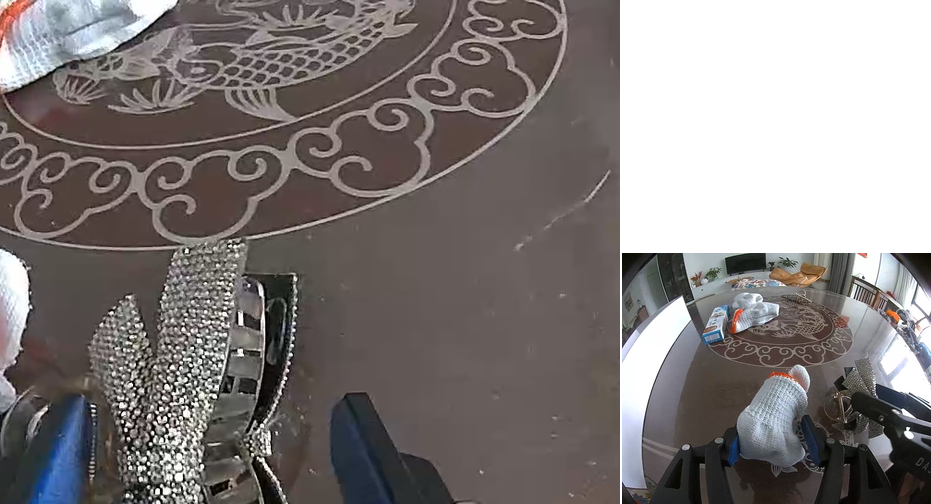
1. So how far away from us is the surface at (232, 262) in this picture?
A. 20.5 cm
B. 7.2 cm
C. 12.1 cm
C
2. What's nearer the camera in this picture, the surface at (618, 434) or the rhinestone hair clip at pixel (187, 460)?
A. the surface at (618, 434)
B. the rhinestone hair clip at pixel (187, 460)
B
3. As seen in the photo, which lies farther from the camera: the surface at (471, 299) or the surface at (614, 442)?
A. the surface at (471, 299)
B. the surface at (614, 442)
A
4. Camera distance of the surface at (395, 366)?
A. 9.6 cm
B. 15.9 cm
B
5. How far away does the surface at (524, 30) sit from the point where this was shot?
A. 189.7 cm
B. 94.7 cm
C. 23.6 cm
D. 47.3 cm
C
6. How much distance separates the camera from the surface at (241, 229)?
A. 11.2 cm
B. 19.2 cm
B
